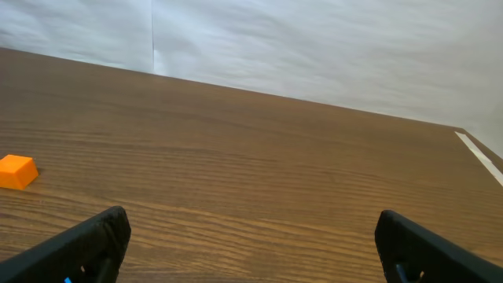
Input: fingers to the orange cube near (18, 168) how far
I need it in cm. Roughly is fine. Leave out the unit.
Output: 31
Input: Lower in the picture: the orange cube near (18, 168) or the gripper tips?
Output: the gripper tips
